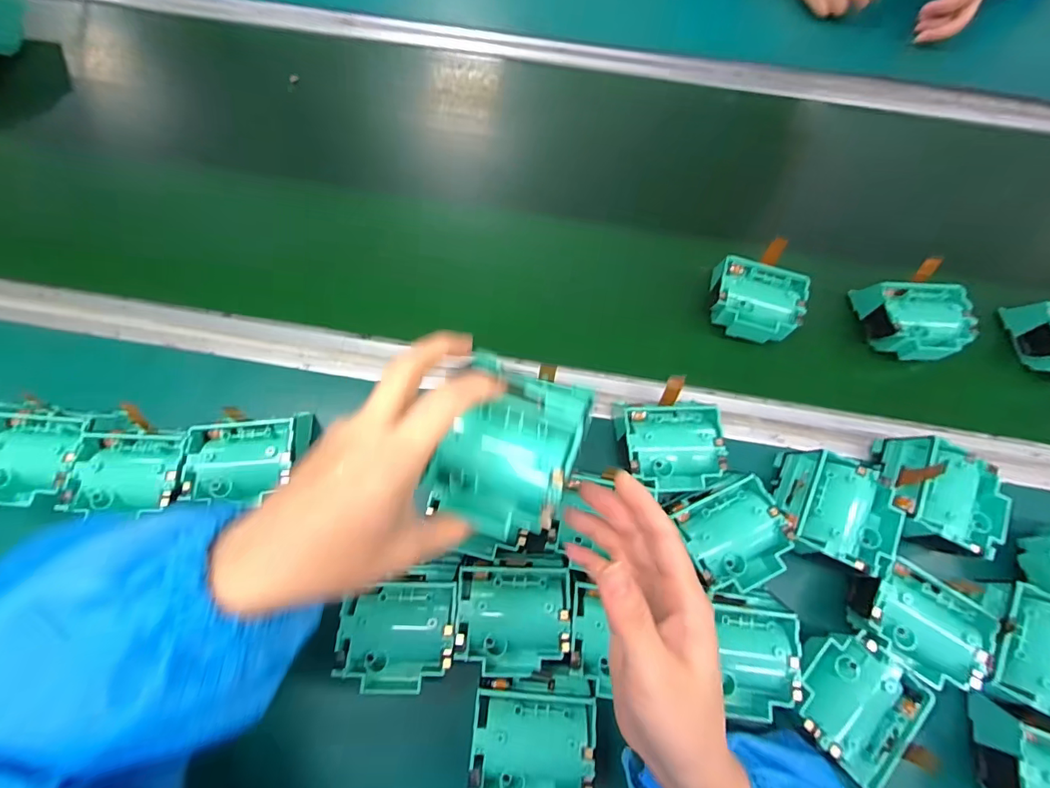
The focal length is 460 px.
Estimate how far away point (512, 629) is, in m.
0.297
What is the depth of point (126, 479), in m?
0.328
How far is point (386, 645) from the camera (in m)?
0.294
